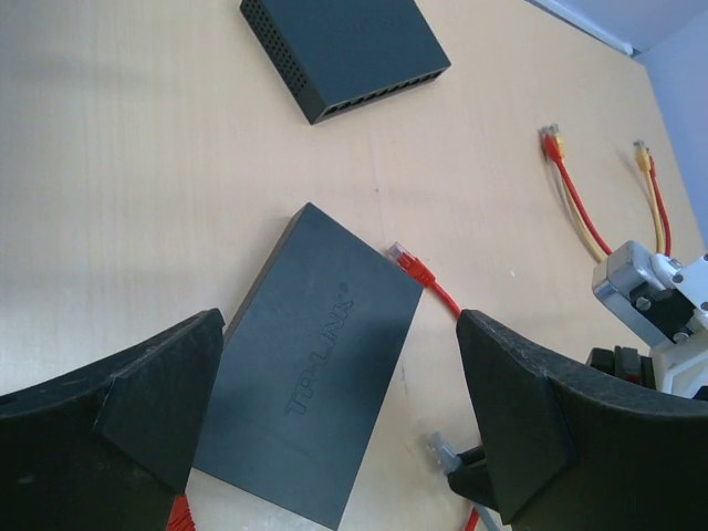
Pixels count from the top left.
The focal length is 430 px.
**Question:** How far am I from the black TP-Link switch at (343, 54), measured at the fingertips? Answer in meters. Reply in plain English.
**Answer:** The straight-line distance between the gripper tips and the black TP-Link switch at (343, 54) is 0.246 metres.

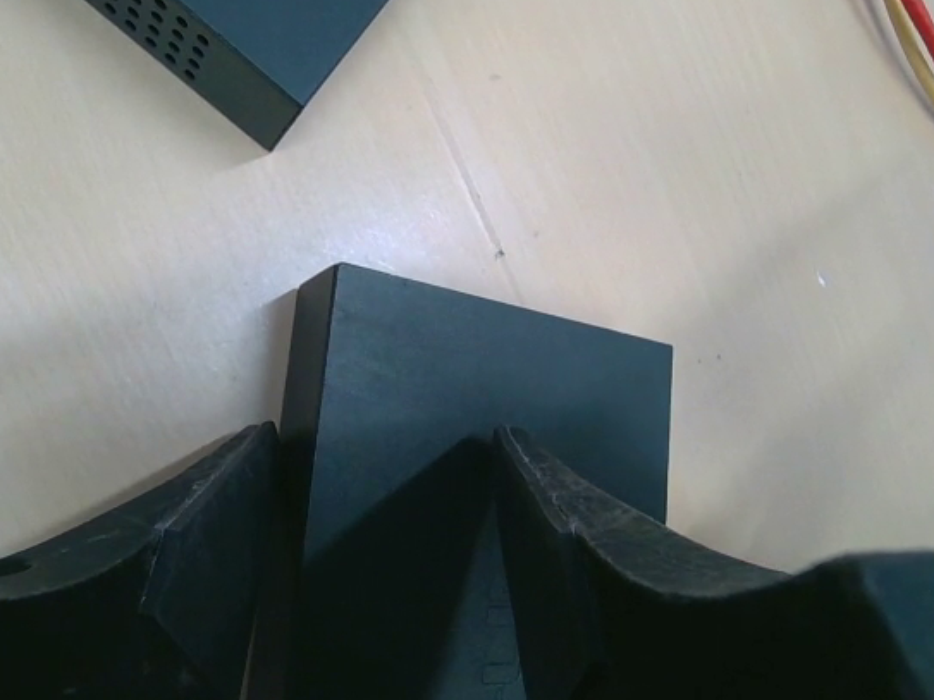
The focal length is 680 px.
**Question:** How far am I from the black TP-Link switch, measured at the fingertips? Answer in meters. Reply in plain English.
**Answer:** The straight-line distance between the gripper tips and the black TP-Link switch is 0.091 metres.

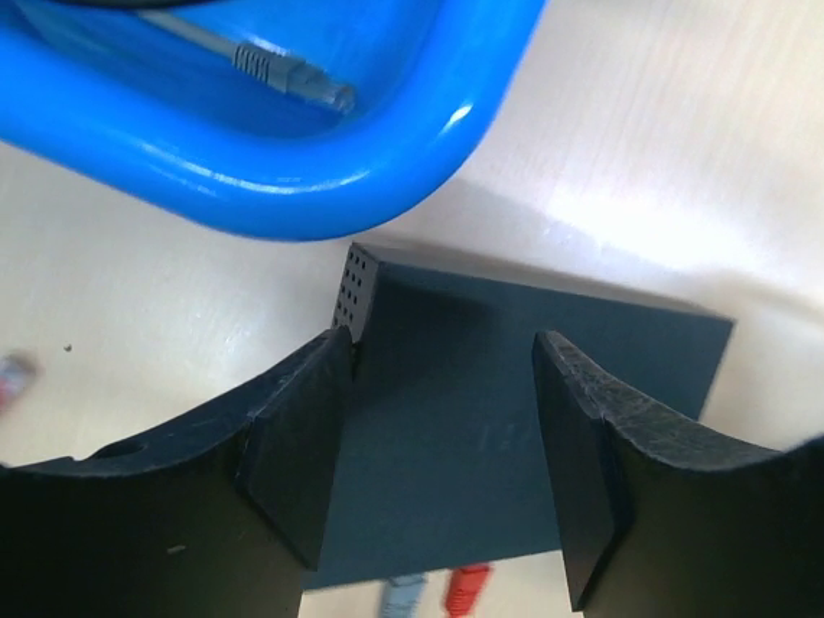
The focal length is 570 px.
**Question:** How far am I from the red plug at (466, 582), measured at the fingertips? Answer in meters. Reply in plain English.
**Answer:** The straight-line distance between the gripper tips and the red plug at (466, 582) is 0.159 metres.

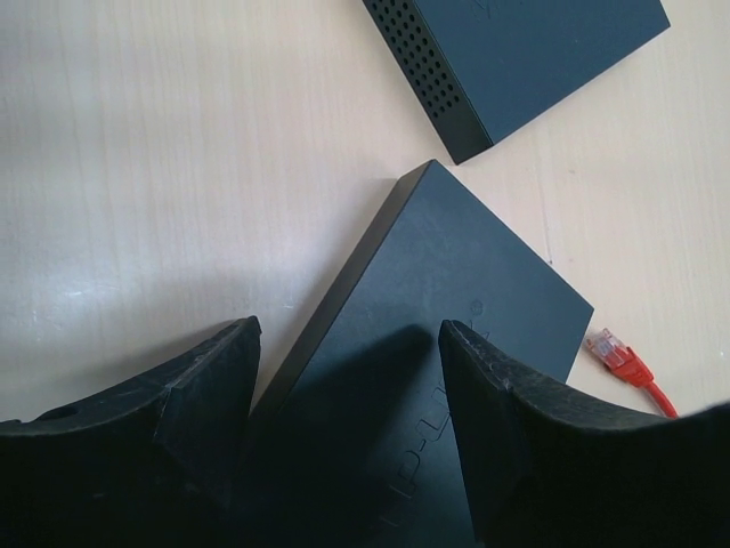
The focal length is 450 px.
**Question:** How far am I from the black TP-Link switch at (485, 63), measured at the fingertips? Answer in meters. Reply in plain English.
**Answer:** The straight-line distance between the gripper tips and the black TP-Link switch at (485, 63) is 0.120 metres.

